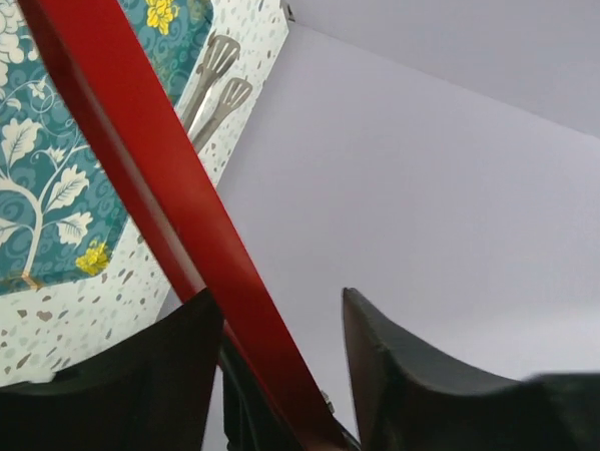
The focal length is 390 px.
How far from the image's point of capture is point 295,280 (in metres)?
0.816

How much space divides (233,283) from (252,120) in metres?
0.766

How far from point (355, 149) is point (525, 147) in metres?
0.330

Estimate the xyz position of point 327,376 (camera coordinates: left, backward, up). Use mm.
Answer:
(-55, -796, -309)

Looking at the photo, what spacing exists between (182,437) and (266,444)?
15.2 centimetres

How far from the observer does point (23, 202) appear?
1.188 feet

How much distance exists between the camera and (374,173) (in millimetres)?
801

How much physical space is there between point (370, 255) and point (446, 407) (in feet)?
2.497

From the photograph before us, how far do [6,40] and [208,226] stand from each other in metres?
0.300

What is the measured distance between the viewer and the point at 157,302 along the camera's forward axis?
0.773 metres

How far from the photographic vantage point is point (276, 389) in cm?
12.4

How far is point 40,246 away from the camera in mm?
407

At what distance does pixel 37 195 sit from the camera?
14.72 inches

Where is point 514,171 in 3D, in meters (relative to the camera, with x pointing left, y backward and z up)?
(-0.417, -0.751, 0.104)

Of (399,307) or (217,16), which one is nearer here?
(217,16)

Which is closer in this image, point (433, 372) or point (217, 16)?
point (433, 372)

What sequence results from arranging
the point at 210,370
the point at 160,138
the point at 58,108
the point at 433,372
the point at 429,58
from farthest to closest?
the point at 429,58 > the point at 58,108 > the point at 210,370 > the point at 160,138 > the point at 433,372

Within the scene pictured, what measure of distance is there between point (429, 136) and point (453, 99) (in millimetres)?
88

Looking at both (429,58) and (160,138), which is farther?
(429,58)

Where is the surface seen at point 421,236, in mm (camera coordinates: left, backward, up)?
(-242, -777, -21)

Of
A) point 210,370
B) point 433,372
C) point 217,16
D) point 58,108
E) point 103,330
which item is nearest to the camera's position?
point 433,372

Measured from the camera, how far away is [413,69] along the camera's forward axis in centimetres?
79.7

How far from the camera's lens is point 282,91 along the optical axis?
0.829m
